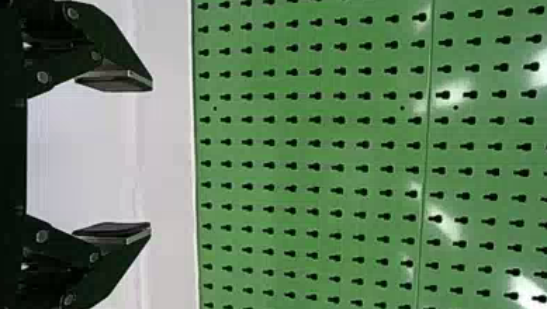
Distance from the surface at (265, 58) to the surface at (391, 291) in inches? 22.4
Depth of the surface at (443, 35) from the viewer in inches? 22.7
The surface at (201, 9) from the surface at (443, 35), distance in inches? 19.9
